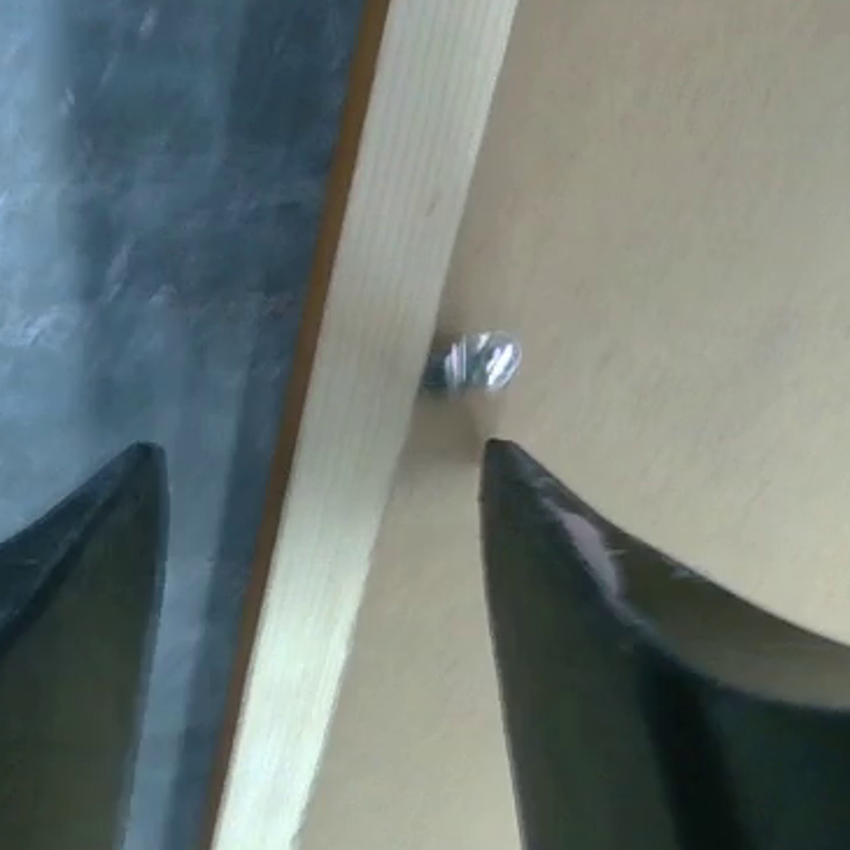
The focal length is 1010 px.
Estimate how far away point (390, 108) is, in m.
0.14
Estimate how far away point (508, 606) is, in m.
0.12
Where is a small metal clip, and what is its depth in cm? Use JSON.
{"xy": [471, 364], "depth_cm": 15.9}
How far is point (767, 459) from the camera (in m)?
0.17
